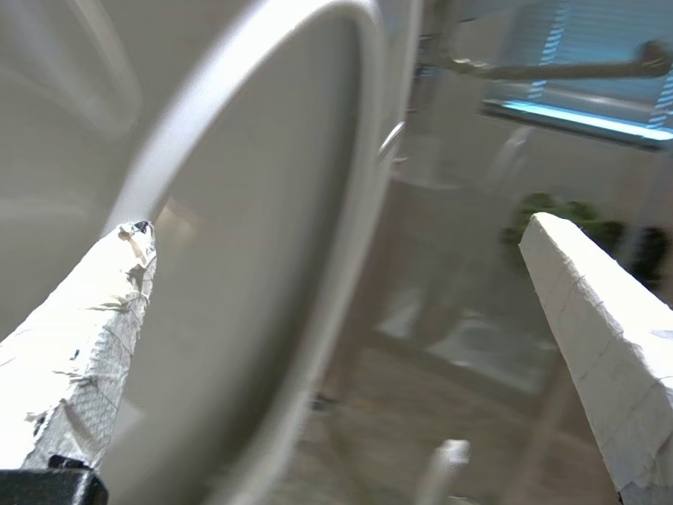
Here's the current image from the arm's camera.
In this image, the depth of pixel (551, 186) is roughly 1.5m.
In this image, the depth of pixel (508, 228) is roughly 1.5m.
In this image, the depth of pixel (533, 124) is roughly 1.5m.
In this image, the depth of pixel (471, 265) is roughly 1.6m.
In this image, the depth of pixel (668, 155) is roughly 1.3m.
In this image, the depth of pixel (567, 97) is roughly 1.4m.
